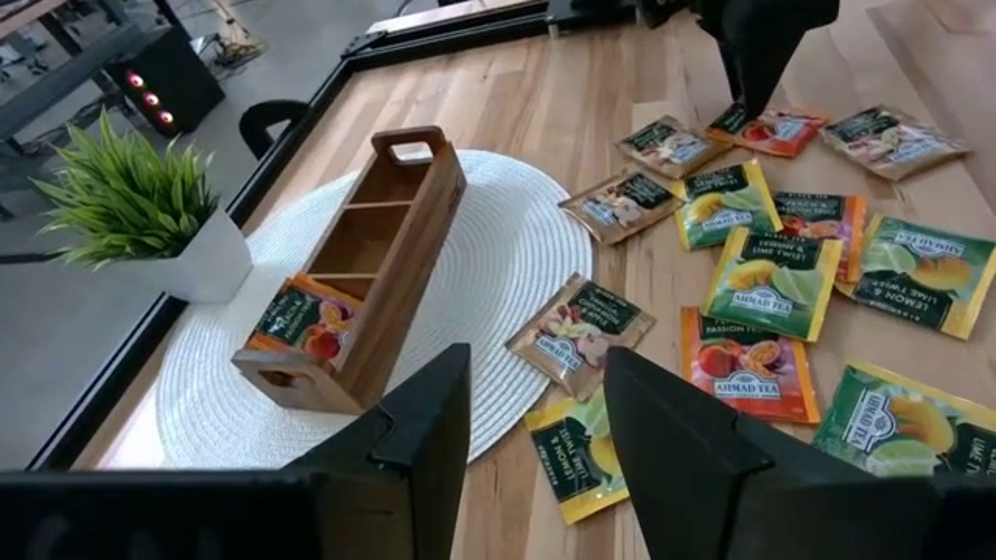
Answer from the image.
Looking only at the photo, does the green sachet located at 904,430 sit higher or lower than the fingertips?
lower

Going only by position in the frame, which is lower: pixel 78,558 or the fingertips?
pixel 78,558

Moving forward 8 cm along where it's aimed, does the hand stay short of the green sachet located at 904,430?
yes

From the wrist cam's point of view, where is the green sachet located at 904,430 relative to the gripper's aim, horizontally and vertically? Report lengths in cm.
right: 18.3; down: 9.2

